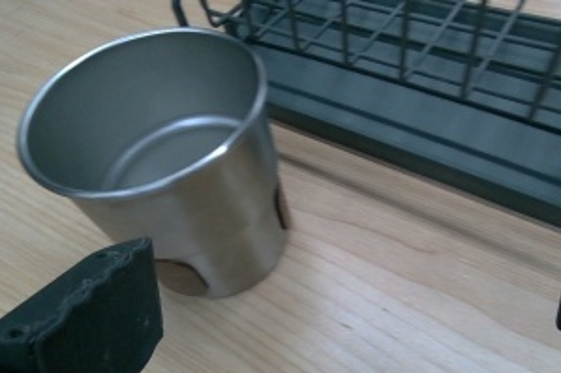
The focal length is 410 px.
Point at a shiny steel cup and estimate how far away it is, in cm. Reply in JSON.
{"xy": [147, 139], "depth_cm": 16.8}
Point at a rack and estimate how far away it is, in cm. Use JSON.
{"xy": [539, 107], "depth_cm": 17.3}
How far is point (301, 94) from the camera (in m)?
0.222
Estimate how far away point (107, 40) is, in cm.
30.5
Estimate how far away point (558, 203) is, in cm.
17.0
